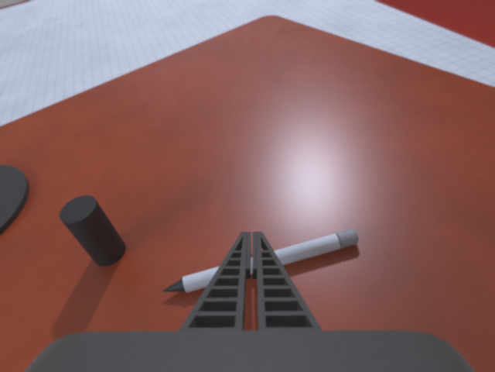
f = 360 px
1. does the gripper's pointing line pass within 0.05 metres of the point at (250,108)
no
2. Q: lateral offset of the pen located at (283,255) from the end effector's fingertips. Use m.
0.015 metres right
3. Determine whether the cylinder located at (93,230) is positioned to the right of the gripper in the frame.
no
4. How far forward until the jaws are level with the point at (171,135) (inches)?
4.0 inches
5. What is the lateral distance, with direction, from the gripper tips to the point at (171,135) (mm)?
61 millimetres left
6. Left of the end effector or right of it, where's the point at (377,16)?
right
